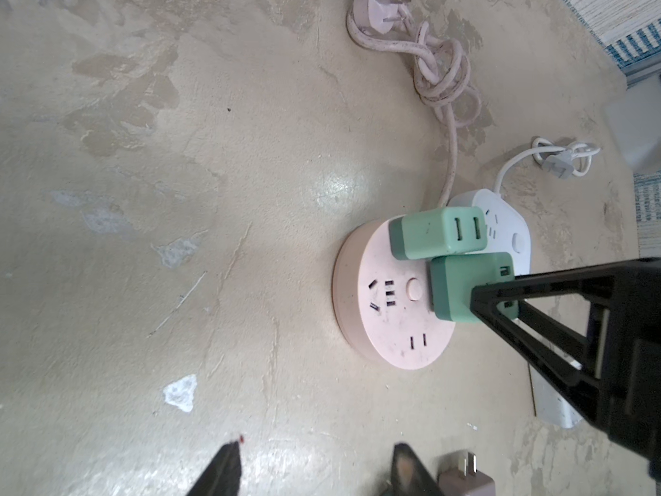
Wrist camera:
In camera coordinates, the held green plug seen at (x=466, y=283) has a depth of 20.7 cm.
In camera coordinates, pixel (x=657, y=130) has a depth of 13.3 cm.
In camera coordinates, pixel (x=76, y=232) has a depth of 14.8 cm.
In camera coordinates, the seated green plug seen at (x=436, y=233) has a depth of 18.6 cm.
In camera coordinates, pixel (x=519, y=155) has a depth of 37.7 cm.
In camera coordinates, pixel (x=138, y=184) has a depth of 16.4 cm.
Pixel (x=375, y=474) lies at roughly 23.3 cm from the camera.
